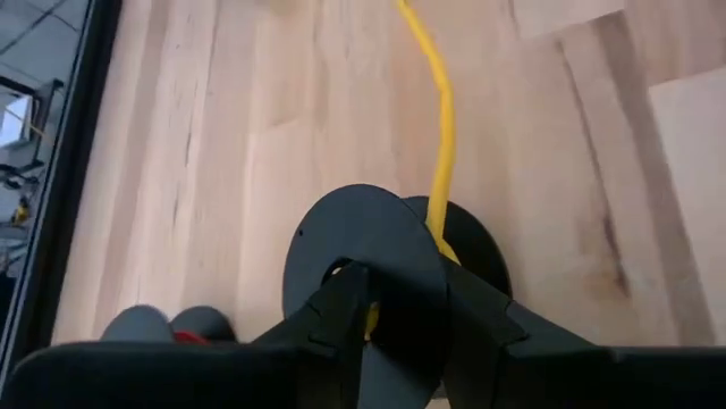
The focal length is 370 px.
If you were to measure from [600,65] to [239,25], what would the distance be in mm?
202

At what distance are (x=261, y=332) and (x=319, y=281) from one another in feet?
0.25

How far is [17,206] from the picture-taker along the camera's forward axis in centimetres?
223.3

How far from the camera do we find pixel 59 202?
27.6 centimetres

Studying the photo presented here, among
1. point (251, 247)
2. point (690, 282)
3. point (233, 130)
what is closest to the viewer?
point (690, 282)

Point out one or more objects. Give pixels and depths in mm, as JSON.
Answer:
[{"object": "black spool", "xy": [374, 243], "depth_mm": 95}]

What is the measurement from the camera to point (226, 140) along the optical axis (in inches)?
8.21

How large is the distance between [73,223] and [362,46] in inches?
10.16

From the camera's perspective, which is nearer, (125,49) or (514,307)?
(514,307)

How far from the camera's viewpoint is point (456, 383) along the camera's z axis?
7.9 centimetres

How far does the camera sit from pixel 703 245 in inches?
3.85

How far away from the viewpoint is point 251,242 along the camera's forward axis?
0.18 metres

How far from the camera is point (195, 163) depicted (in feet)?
0.71

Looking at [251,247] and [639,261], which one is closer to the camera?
[639,261]

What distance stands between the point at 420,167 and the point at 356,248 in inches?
2.29

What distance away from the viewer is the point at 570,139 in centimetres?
12.0

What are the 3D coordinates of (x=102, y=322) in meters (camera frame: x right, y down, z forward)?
(-0.165, 0.071, 0.228)

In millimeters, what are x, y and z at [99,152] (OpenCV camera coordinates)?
(-208, -43, 284)
